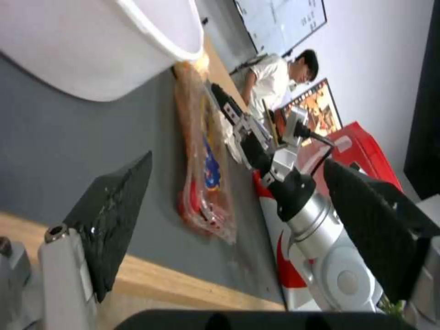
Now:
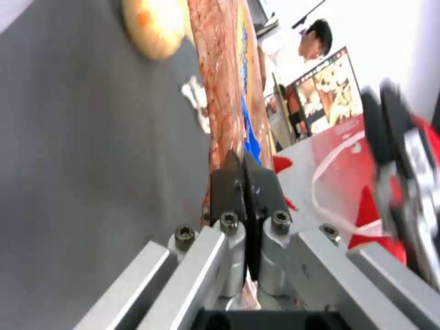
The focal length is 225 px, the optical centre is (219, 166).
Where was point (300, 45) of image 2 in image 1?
[287, 75]
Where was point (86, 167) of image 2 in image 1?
[166, 152]
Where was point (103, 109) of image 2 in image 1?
[169, 120]
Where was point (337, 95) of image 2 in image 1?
[319, 120]
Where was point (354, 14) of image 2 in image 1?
[334, 48]
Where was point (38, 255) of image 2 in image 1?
[156, 191]
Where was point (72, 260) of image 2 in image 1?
[167, 199]
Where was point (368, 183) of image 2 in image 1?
hidden
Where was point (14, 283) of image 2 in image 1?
[150, 200]
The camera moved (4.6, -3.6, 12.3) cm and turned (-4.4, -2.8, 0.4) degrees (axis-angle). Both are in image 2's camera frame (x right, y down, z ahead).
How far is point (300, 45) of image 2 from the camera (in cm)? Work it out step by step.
Same point in image 1: (287, 75)
Lens distortion: small, but non-square pixels can throw off triangulation
Estimated depth ~ 186.4 cm
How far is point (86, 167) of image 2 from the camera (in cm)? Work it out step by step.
Same point in image 1: (166, 152)
Lens distortion: small
With the camera's turn undone = (166, 152) rotated by (4.4, 2.8, -0.4) degrees = (177, 135)
Shift in x = 177 - 86 = 91 px
Pixels from centre = 177 - 219 = -42 px
Depth = (focal length * move right - pixels from centre * move ahead) / shift = (225 * 4.6 - (-42) * 12.3) / 91 = (1035 - (-516.6)) / 91 = 1551.6 / 91 = 17.1 cm
